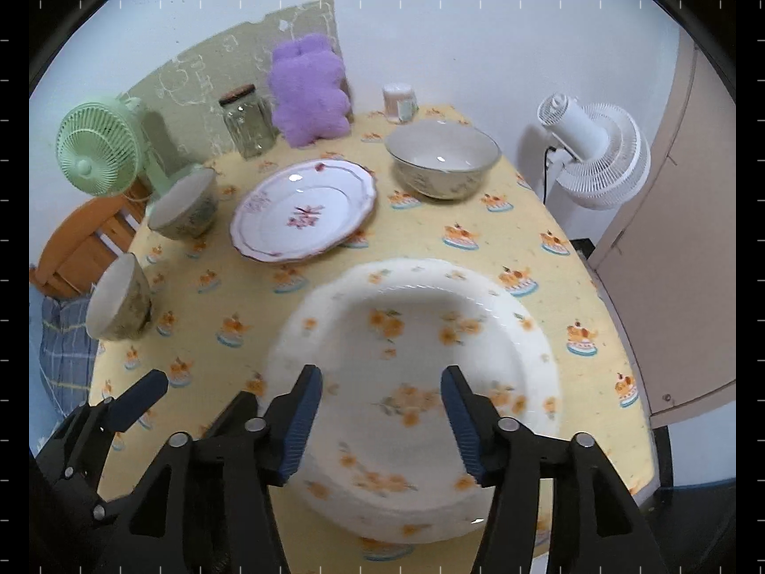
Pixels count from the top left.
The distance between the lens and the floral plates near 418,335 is 8 in.
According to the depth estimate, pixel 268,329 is 10 in from the camera.
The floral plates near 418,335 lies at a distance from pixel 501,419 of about 5 in.
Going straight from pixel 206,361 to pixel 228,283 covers 4 in.
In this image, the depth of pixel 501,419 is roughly 3 in.
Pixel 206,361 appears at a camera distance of 9 in.
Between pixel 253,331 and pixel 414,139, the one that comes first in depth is pixel 253,331.
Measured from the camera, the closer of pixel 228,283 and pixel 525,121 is pixel 228,283.
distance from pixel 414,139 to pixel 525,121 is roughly 19 in
